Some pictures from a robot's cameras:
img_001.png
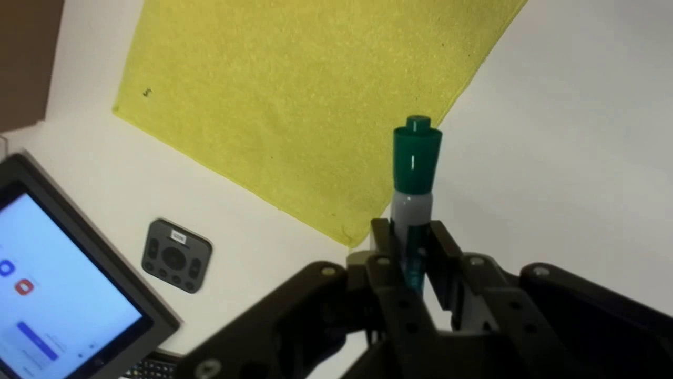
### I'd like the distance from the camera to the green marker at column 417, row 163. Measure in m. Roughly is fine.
Approximately 0.15 metres.

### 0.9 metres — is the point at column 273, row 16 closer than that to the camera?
Yes

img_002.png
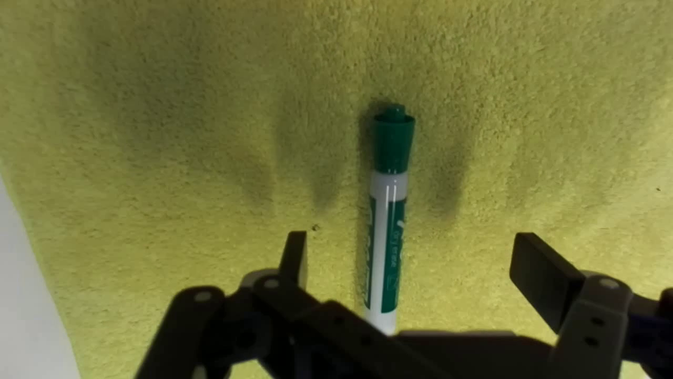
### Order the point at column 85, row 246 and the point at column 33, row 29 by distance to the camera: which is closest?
The point at column 33, row 29, by the look of it.

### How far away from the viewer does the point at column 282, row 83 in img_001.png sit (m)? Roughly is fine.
That's 0.39 metres.

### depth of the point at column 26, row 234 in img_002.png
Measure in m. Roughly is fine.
The point at column 26, row 234 in img_002.png sits about 0.19 metres away.

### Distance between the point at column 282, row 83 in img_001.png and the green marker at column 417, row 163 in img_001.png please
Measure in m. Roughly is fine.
roughly 0.28 metres

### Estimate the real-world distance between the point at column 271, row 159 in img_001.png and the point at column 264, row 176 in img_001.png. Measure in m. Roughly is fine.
Around 0.02 metres.

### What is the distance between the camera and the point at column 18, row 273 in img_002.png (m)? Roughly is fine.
0.20 metres.

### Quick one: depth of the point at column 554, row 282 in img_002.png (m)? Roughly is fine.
The depth is 0.13 metres.

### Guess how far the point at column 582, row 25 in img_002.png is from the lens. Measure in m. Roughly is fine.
Somewhere near 0.16 metres.

